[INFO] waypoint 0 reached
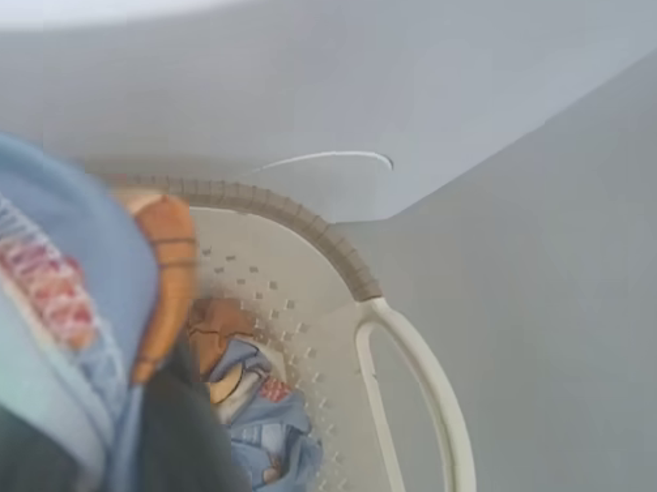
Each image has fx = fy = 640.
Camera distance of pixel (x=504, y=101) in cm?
31.7 cm
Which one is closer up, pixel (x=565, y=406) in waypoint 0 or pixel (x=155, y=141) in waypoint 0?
pixel (x=155, y=141) in waypoint 0
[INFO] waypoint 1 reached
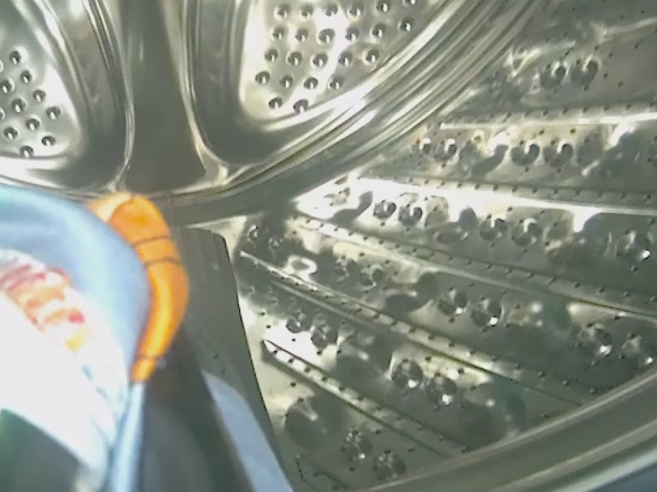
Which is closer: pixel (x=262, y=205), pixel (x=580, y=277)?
pixel (x=580, y=277)
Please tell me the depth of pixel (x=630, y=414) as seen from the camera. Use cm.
19.1 cm
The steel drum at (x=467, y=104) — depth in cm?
38.3 cm
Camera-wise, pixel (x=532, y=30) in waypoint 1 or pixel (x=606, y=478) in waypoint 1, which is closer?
pixel (x=606, y=478) in waypoint 1
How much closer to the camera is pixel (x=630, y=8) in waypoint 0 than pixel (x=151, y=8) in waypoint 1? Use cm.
5.5 cm
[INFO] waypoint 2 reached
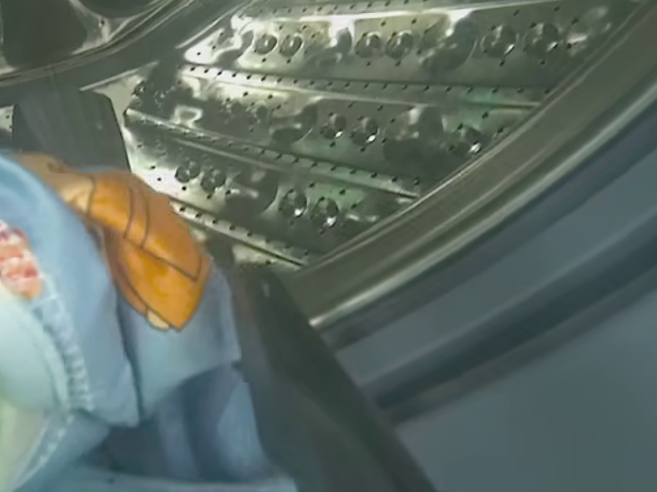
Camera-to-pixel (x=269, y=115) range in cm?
34.0 cm
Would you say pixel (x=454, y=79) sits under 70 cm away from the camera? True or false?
true
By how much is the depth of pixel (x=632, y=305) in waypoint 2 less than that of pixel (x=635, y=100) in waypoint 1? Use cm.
19.7 cm
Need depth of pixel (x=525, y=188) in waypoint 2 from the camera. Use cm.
15.8 cm
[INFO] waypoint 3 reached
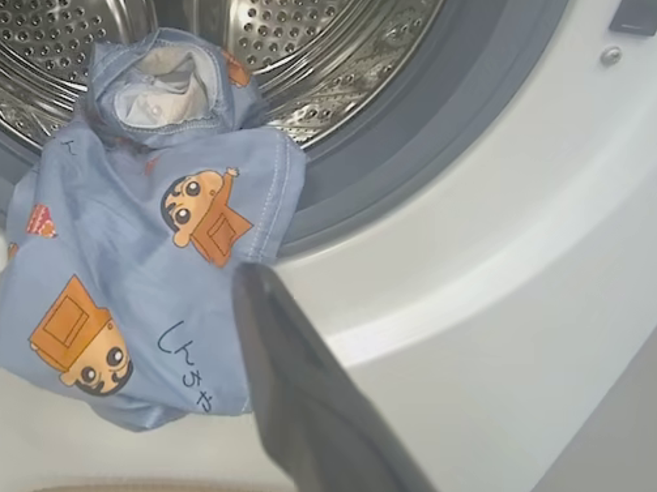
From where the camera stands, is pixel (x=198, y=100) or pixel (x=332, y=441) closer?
pixel (x=332, y=441)
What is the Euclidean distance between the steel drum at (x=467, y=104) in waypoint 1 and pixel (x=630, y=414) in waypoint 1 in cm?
22.6 cm
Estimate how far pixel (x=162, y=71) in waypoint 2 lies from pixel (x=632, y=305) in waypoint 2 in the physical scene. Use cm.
30.2 cm
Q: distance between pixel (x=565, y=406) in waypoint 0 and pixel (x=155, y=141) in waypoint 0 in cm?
37.3 cm
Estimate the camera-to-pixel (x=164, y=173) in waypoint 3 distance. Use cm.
32.9 cm
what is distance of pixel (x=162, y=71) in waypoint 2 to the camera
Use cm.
37.3 cm
